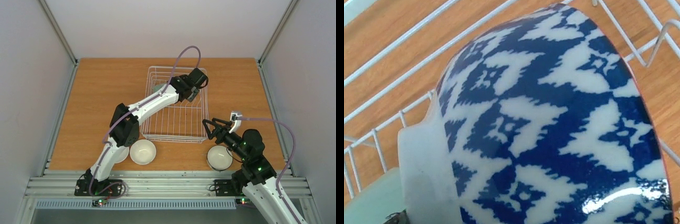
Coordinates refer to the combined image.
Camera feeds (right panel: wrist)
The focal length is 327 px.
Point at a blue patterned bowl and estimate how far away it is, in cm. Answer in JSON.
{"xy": [550, 172], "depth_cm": 7.2}
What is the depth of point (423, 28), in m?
0.31
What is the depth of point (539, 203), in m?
0.07
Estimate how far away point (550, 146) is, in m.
0.07
